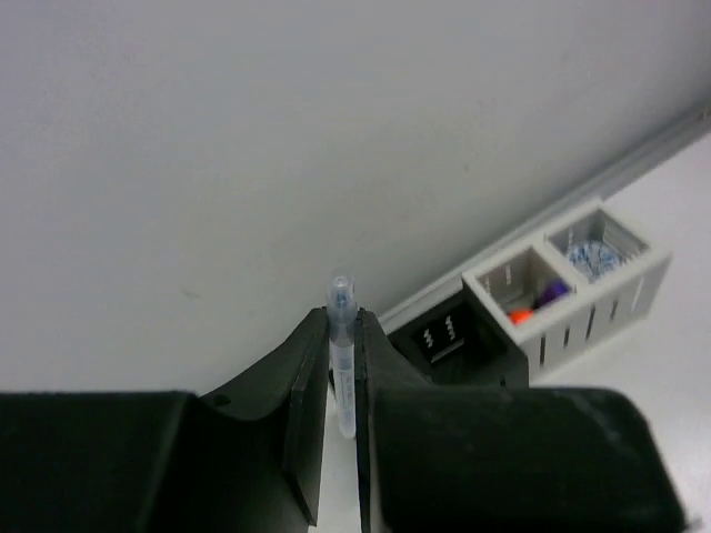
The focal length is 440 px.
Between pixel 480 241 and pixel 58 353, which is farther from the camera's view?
pixel 480 241

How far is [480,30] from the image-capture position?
1.563 feet

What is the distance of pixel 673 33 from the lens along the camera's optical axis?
1.985 feet

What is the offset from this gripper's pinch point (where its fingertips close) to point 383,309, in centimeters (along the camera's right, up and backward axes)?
(4.6, -5.0, -55.6)

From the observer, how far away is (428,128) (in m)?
0.526

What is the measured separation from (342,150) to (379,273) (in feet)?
0.710

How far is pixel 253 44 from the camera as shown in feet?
1.282

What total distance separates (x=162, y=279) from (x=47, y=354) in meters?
0.157

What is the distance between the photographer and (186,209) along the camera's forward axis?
0.458m

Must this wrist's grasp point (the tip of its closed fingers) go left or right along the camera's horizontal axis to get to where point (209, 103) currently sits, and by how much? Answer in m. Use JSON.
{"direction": "left", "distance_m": 0.134}

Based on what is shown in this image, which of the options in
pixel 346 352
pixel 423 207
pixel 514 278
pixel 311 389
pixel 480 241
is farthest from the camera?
pixel 480 241

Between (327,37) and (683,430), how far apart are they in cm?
54.2

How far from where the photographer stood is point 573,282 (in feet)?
1.484

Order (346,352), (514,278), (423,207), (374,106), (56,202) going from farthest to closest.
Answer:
1. (423,207)
2. (514,278)
3. (374,106)
4. (56,202)
5. (346,352)

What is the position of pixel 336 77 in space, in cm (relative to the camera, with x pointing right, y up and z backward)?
(-2.4, 19.2, -43.9)

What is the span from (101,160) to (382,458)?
44.7 centimetres

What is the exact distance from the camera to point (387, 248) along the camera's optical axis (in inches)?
24.59

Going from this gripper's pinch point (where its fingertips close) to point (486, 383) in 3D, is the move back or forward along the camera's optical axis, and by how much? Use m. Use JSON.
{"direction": "forward", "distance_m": 0.269}

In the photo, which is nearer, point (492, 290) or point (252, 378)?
point (252, 378)

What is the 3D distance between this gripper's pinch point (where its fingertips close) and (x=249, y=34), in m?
0.338

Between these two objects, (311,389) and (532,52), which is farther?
(532,52)

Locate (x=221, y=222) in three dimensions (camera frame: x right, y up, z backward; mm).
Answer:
(-154, 49, -485)

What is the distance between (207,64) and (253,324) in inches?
13.40

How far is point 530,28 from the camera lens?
501 mm

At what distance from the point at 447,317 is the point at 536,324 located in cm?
9.3

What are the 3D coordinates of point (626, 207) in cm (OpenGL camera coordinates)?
(39.5, 8.9, -64.0)

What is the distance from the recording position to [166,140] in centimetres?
40.7
